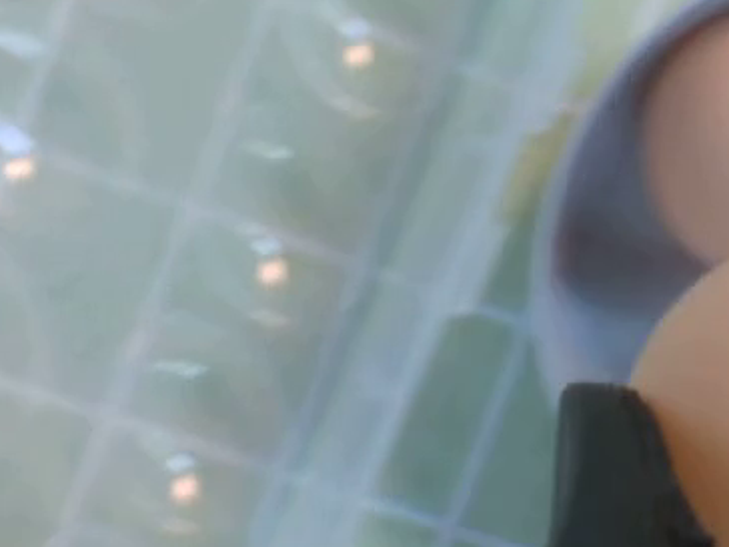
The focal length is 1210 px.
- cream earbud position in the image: not found
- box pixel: 169,229
